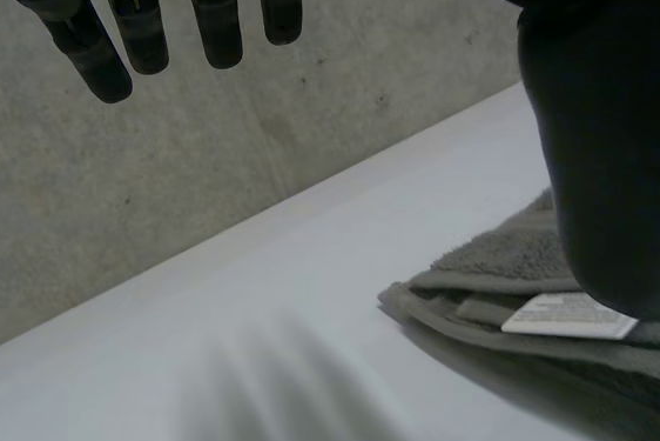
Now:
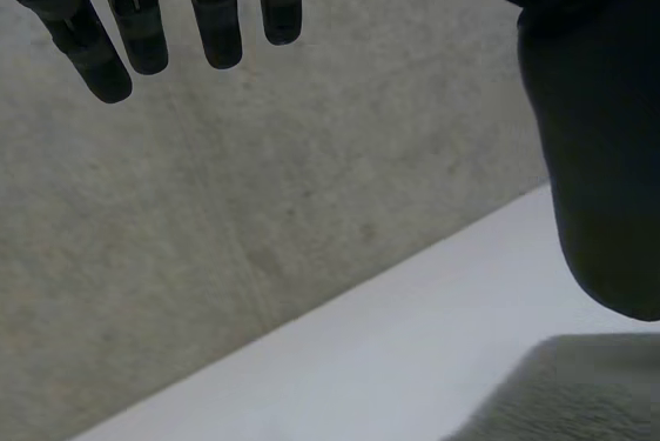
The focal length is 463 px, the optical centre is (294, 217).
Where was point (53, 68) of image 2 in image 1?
out of view
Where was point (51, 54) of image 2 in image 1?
out of view
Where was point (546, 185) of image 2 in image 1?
out of view
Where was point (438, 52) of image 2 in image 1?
out of view
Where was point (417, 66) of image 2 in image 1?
out of view
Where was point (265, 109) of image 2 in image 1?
out of view
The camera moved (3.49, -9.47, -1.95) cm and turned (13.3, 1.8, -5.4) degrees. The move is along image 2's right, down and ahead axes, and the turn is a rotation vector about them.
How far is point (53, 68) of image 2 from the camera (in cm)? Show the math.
In image 1: out of view, so can't triangulate
Depth by eye ≈ 59.7 cm
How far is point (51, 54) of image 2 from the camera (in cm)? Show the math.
In image 1: out of view, so can't triangulate
Depth by eye ≈ 59.6 cm
